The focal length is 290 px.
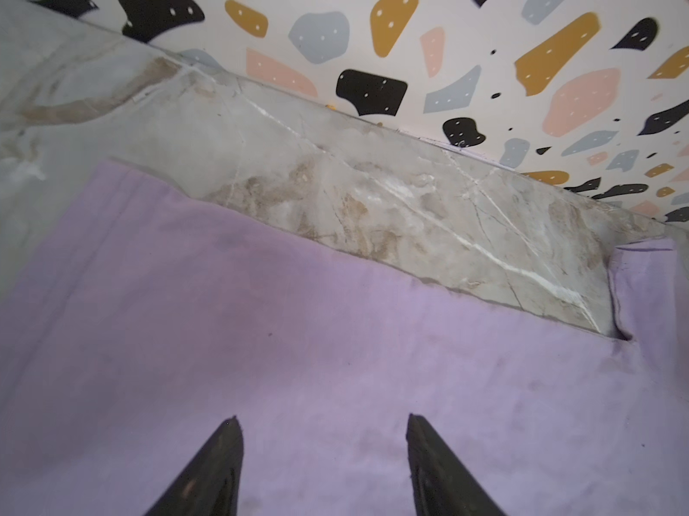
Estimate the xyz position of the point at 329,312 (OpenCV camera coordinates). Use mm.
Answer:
(-9, 30, 167)

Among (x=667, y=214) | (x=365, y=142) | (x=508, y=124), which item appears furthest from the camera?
(x=667, y=214)

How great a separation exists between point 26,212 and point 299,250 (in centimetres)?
12.5

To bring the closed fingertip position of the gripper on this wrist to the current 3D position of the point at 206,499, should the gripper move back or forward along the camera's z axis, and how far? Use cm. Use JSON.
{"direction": "back", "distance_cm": 3.0}

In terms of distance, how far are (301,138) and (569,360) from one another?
264mm

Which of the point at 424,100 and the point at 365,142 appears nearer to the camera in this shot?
the point at 365,142

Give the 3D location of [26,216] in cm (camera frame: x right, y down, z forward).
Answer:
(-14.0, -1.7, 12.0)

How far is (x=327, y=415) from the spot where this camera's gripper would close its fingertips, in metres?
0.062

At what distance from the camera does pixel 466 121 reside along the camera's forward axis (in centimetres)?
27.0

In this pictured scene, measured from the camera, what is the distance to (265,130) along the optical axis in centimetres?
18.6

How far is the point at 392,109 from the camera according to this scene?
253 mm

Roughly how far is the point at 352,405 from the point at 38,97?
215 millimetres

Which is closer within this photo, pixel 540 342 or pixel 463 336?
pixel 463 336

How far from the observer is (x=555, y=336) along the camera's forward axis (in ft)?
0.804

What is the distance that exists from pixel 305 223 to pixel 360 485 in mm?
136

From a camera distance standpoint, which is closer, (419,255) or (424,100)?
(419,255)

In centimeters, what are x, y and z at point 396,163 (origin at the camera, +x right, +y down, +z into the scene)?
(3.9, -6.7, 22.8)

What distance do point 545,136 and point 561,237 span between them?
0.091 meters

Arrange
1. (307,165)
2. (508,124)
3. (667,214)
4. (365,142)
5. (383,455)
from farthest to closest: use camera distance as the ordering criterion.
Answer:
(667,214) → (508,124) → (365,142) → (307,165) → (383,455)

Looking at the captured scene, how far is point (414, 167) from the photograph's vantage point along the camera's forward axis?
23.5cm

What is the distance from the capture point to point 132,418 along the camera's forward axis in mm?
114

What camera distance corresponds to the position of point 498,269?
240 mm

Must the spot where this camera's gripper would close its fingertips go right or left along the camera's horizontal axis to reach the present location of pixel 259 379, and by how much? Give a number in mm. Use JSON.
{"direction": "left", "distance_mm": 36}

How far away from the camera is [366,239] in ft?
0.635

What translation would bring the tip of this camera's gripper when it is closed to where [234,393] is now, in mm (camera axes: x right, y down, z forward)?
(-46, 6, 41)

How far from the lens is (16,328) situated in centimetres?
10.7

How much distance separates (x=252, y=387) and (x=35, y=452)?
81mm
